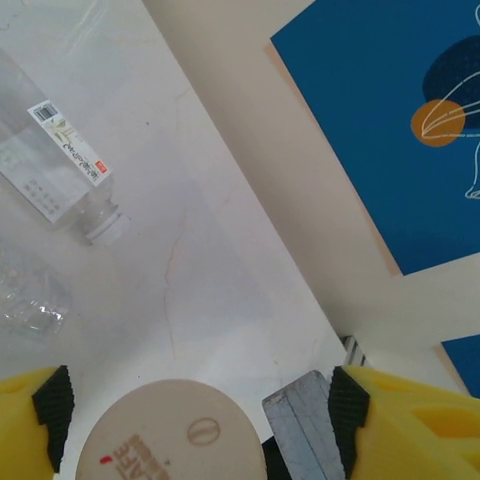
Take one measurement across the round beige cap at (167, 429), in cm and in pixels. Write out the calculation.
Real size ≈ 4.0 cm
Edge pixels: (92, 429), (254, 429)
Size in the image = 254 − 92 = 162 px
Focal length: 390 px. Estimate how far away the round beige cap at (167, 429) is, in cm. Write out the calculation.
Depth = focal length × real size / size in the image = 390 × 4.0 / 162 = 9.6 cm
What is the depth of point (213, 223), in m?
0.52
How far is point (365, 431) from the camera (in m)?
0.07
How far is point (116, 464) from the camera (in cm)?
8.9
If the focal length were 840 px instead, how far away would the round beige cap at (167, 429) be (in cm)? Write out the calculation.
Depth = focal length × real size / size in the image = 840 × 4.0 / 162 = 20.7 cm
